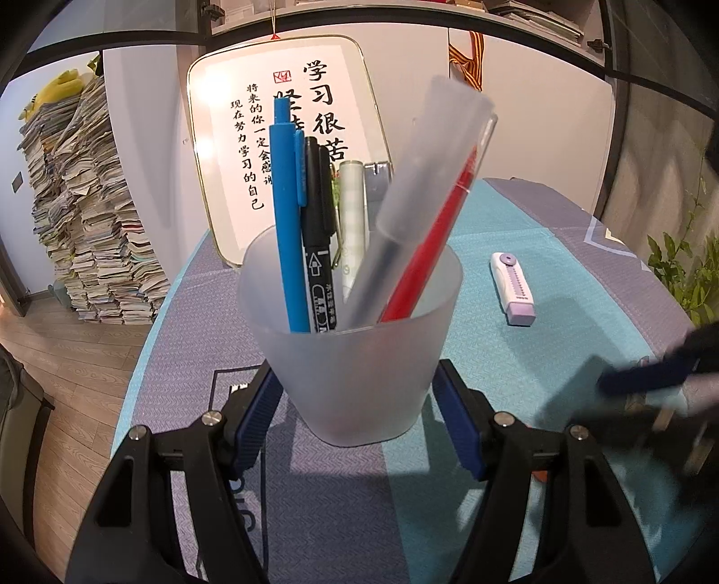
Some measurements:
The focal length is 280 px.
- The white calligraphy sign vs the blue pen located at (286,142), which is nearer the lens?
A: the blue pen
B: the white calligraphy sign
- A
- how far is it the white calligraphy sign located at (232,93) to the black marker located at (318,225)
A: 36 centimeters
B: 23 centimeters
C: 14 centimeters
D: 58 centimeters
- B
